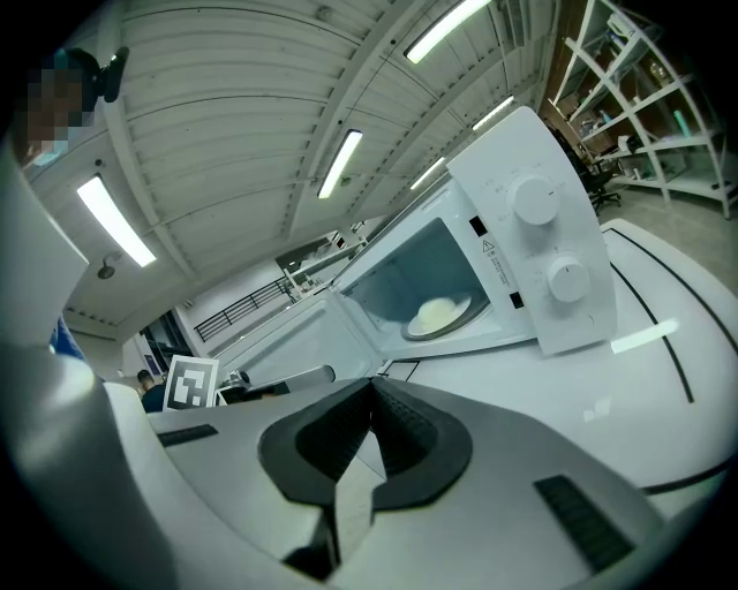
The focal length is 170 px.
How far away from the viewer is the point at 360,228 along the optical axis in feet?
13.77

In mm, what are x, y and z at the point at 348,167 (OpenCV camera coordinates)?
(-419, -2259, 2711)

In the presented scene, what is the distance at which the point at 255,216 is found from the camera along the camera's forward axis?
2.36 m

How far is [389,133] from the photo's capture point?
2.32 m

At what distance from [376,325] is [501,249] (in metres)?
0.35

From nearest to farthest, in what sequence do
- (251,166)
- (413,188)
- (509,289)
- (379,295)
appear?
(509,289) → (379,295) → (251,166) → (413,188)

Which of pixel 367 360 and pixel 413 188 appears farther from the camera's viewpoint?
pixel 413 188

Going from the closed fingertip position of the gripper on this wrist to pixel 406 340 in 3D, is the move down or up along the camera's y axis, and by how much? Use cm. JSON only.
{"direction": "down", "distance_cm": 5.0}

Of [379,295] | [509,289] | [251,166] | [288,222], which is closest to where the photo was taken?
[509,289]

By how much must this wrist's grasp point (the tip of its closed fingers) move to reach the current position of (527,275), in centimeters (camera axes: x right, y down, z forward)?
(15.9, -7.0, 3.1)

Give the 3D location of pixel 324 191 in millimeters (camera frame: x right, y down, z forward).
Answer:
(-729, -1563, 2402)

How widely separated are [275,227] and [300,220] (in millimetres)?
544

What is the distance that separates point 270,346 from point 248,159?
229.2 cm

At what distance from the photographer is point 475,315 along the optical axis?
10.70 inches

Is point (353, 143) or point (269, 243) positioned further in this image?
point (269, 243)

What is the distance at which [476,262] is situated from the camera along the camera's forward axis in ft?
0.63

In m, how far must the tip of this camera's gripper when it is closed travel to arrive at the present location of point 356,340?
0.30

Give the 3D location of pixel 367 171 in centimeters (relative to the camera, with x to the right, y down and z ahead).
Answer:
(-10.1, -249.9, 312.3)

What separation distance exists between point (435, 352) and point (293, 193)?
308.7 cm

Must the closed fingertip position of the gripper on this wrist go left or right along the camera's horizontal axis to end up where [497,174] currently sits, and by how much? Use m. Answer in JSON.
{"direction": "right", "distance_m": 0.115}

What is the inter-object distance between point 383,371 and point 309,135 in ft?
8.49

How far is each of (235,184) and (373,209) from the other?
3200 millimetres

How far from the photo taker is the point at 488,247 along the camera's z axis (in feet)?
0.57

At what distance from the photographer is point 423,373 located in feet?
1.05

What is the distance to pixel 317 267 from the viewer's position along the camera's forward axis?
3.29 meters

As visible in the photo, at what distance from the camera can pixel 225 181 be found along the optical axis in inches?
57.04

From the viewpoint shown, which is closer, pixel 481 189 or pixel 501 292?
pixel 481 189
